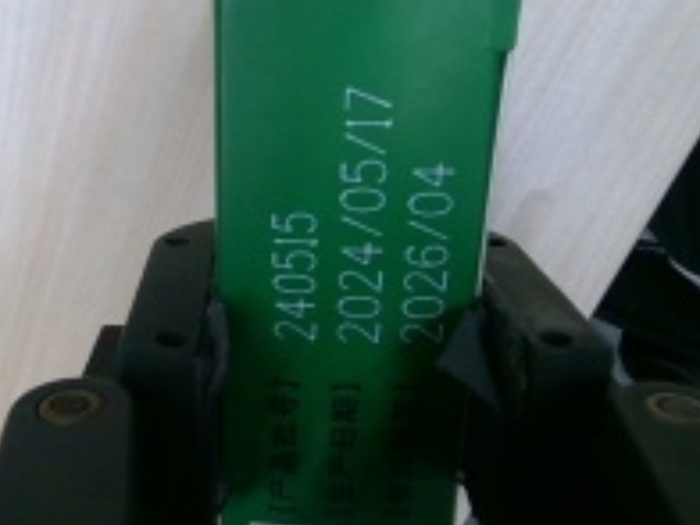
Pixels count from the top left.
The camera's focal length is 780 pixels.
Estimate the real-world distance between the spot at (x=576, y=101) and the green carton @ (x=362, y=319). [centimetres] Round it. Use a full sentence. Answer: Measured point to point, the spot at (x=576, y=101) and the green carton @ (x=362, y=319) are 19 centimetres apart.
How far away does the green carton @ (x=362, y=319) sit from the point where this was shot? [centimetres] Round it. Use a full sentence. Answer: The camera is separated from the green carton @ (x=362, y=319) by 9 centimetres.
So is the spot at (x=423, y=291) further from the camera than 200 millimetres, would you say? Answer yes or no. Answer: no
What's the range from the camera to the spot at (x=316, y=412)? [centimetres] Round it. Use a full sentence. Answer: The estimated depth of the spot at (x=316, y=412) from the camera is 9 centimetres.
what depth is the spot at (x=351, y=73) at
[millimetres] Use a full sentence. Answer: Relative to the camera, the spot at (x=351, y=73) sits at a depth of 81 millimetres.
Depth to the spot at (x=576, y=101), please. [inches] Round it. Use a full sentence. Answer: The spot at (x=576, y=101) lies at roughly 10 inches from the camera.
